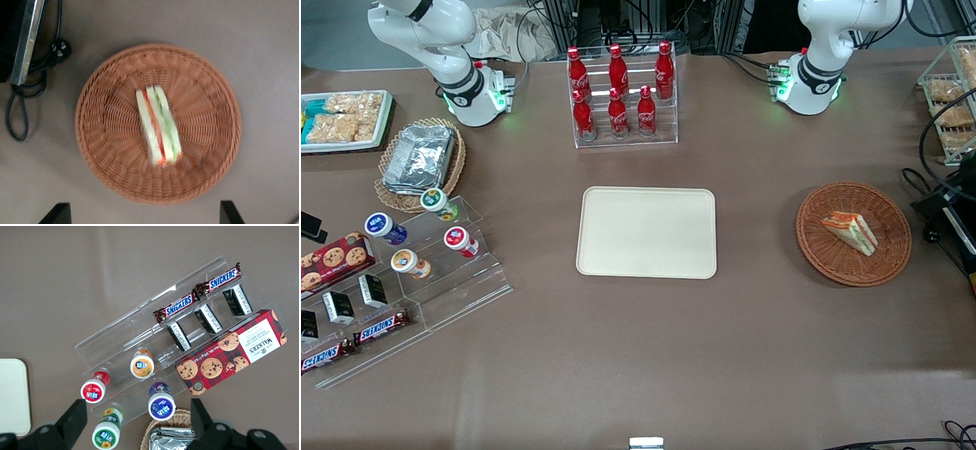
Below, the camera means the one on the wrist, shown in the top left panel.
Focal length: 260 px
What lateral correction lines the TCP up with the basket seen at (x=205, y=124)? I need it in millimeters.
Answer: Right: 66 mm
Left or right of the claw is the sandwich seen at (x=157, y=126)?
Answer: Left
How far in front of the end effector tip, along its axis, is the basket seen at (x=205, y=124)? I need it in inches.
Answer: 12.8 in
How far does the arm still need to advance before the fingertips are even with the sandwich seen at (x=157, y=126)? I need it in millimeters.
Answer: 257 mm
